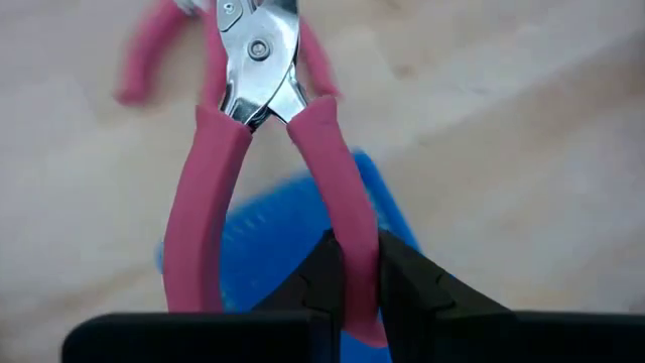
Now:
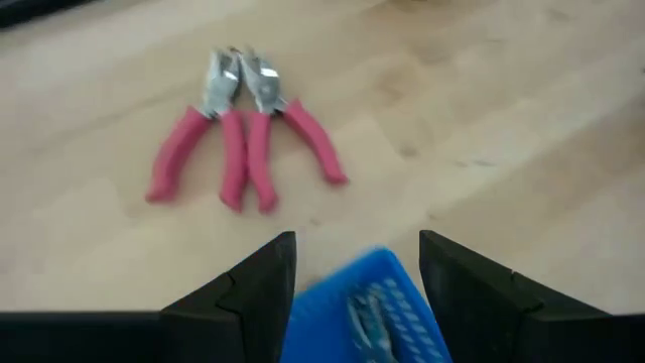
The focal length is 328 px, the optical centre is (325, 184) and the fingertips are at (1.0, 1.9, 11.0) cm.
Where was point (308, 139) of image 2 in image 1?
[301, 49]
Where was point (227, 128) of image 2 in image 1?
[208, 27]
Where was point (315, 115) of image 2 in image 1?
[310, 23]
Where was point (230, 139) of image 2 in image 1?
[212, 39]
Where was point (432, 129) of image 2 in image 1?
[429, 49]
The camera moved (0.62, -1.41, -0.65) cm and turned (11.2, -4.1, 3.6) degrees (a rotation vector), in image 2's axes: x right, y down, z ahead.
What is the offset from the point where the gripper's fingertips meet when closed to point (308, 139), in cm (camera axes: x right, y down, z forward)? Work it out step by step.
Same point in image 1: (301, 49)
Lens distortion: small, but the shift is too small to rely on once the turn is undone
Depth by eye ≈ 24.1 cm
Right of the camera = (x - centre x) × depth / focal length = (308 - 325) × 24.1 / 328 = -1.2 cm
Down from the camera = (y - centre y) × depth / focal length = (139 - 184) × 24.1 / 328 = -3.3 cm
Offset = (right, down, depth) - fingertips = (-1.2, -3.3, 24.1) - (1.0, 1.9, 11.0) = (-2.2, -5.2, 13.1) cm
Would the fingertips close on that exact spot? no
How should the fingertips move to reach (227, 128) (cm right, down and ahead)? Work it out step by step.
Same point in image 1: (208, 27)
Lens distortion: small, but the shift is too small to rely on once the turn is undone
Depth by eye ≈ 23.3 cm
Right of the camera = (x - centre x) × depth / focal length = (227 - 325) × 23.3 / 328 = -7.0 cm
Down from the camera = (y - centre y) × depth / focal length = (128 - 184) × 23.3 / 328 = -4.0 cm
Offset = (right, down, depth) - fingertips = (-7.0, -4.0, 23.3) - (1.0, 1.9, 11.0) = (-8.0, -5.9, 12.3) cm
Would the fingertips close on that exact spot? no
